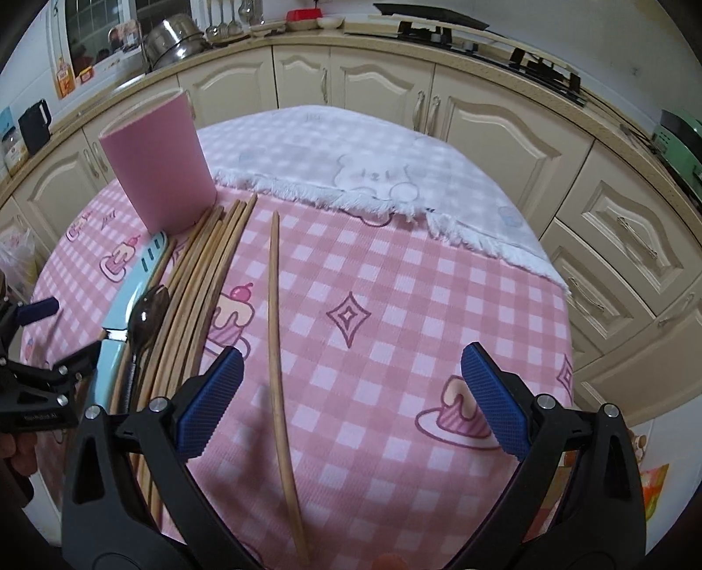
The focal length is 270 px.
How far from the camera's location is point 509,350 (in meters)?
0.145

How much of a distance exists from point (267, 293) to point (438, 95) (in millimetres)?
660

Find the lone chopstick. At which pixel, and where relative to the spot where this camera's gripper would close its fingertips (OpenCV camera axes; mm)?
(277, 333), offset (-46, 1, 23)

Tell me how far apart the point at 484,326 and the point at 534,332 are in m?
0.041

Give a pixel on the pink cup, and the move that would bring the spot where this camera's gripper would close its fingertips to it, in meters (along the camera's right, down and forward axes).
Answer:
(160, 171), offset (-0.152, -0.113, 0.033)

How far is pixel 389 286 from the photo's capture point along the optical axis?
0.174 metres

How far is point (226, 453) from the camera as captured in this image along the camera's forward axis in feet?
0.353

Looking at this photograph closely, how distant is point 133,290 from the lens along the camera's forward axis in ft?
0.524

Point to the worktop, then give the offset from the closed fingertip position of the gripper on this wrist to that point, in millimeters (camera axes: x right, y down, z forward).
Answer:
(395,281), offset (26, -29, 48)

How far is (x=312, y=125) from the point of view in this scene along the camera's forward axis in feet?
1.040

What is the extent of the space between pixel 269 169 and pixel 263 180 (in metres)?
0.021

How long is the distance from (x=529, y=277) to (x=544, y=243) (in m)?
0.525

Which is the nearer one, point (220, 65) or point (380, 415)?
point (380, 415)

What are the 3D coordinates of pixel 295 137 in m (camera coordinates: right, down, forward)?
(-0.071, -0.160, 0.295)

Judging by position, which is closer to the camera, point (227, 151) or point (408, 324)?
point (408, 324)

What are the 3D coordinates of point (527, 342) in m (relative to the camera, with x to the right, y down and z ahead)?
(0.115, 0.048, 0.147)

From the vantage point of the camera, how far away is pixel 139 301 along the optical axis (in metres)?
0.146

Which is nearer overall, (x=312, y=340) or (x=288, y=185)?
(x=312, y=340)

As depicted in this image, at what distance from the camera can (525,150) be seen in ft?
1.566

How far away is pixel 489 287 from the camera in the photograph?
17.4cm
